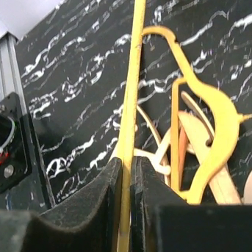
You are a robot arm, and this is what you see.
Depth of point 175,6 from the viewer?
44.0 centimeters.
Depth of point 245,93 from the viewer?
31.5 centimeters.
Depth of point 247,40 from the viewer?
34.5 centimeters.
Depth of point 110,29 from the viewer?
50.2 centimeters.
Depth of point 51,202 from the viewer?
40.0 centimeters.
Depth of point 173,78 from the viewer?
38.0 centimeters.
